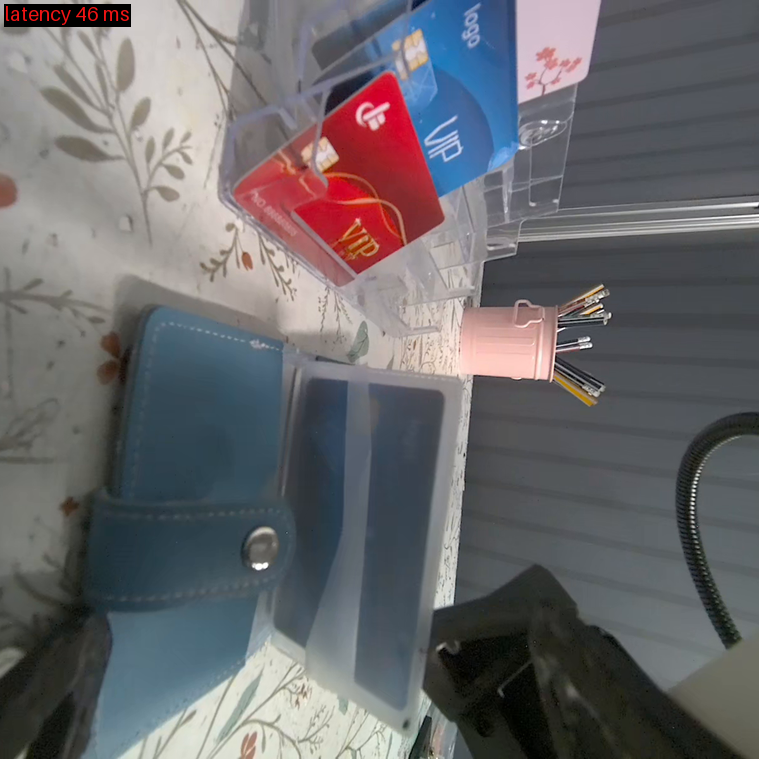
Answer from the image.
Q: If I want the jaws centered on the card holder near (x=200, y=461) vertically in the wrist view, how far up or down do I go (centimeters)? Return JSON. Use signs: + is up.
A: {"up_cm": 2.1}
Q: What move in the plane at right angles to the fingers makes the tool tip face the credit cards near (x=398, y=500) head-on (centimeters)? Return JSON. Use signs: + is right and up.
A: {"right_cm": 2.5, "up_cm": 0.0}
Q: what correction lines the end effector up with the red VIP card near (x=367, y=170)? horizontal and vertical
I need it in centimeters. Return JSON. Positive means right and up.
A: {"right_cm": 1.8, "up_cm": 8.2}
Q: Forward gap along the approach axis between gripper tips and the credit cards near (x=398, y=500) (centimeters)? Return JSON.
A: {"result_cm": 3.7}
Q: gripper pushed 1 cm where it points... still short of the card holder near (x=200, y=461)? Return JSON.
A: {"result": true}
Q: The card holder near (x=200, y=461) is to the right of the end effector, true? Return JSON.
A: {"result": false}
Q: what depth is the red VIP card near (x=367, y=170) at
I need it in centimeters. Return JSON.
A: {"result_cm": 14.0}
